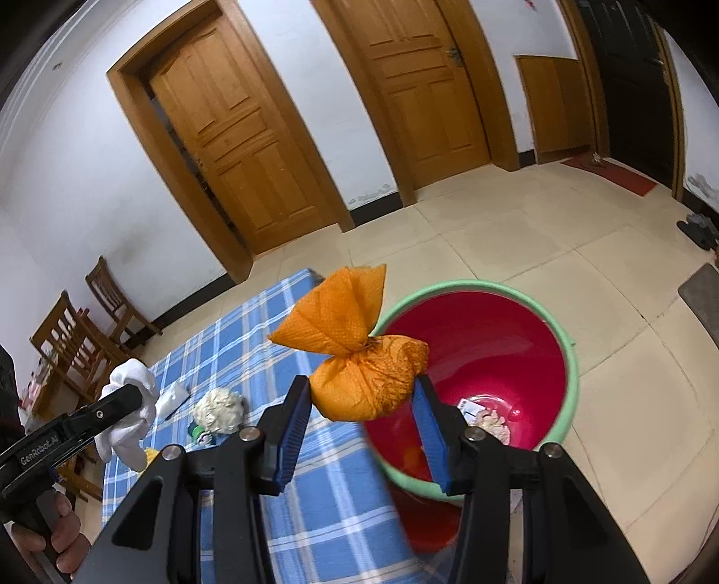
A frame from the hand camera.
[INFO] pixel x=457, y=365 distance from viewpoint (m): 0.417
[INFO] estimated 3D distance, pixel x=534, y=231 to pixel x=593, y=379 (m): 0.817
[INFO] Euclidean distance pixel x=469, y=236 to pixel x=455, y=323 (m): 1.090
